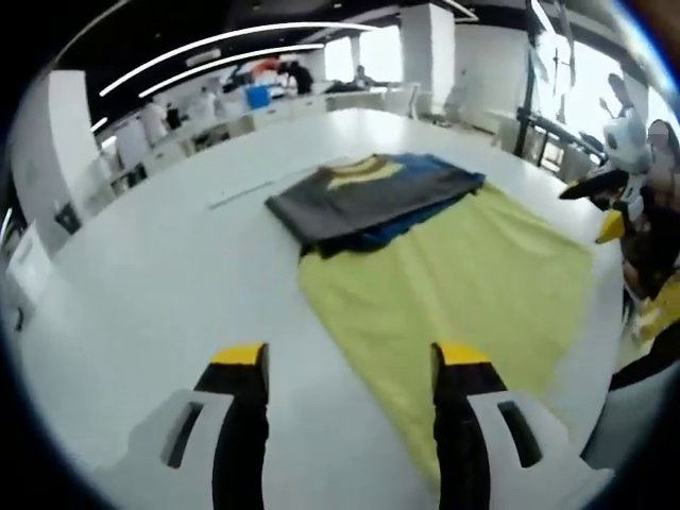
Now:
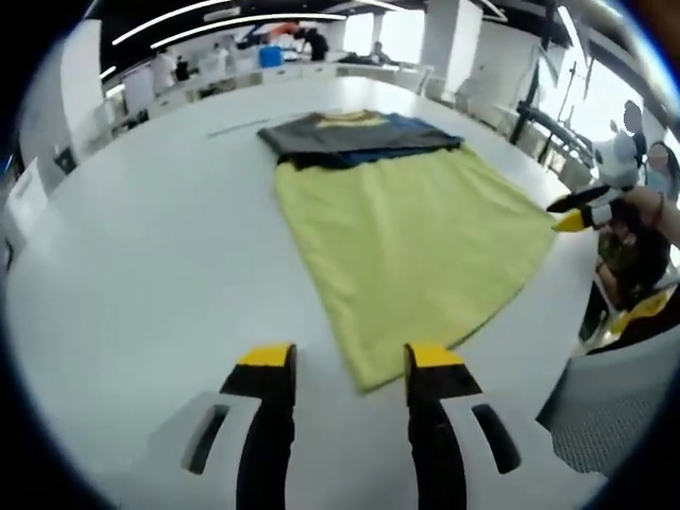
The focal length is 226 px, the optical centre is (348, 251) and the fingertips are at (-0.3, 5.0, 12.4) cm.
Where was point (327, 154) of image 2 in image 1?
[356, 234]
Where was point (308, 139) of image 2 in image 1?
[327, 212]
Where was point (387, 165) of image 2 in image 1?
[420, 231]
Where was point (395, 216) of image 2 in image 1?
[442, 298]
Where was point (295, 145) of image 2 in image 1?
[316, 224]
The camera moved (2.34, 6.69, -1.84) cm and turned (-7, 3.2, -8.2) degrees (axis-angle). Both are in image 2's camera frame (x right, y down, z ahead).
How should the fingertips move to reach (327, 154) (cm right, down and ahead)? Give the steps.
In image 1: (356, 234)
Lens distortion: too large to triangulate
Estimated depth ≈ 24.8 cm
Right of the camera ≈ -2.4 cm
Down from the camera ≈ -11.3 cm
Offset = (right, down, depth) - fingertips = (-2.4, -11.3, 24.8) - (-0.3, 5.0, 12.4) = (-2.1, -16.3, 12.4) cm
Between the fingers? no
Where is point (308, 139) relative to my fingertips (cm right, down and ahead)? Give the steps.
In image 1: (327, 212)
Lens distortion: too large to triangulate
Estimated depth ≈ 28.8 cm
Right of the camera ≈ -5.6 cm
Down from the camera ≈ -15.7 cm
Offset = (right, down, depth) - fingertips = (-5.6, -15.7, 28.8) - (-0.3, 5.0, 12.4) = (-5.3, -20.7, 16.4) cm
Between the fingers? no
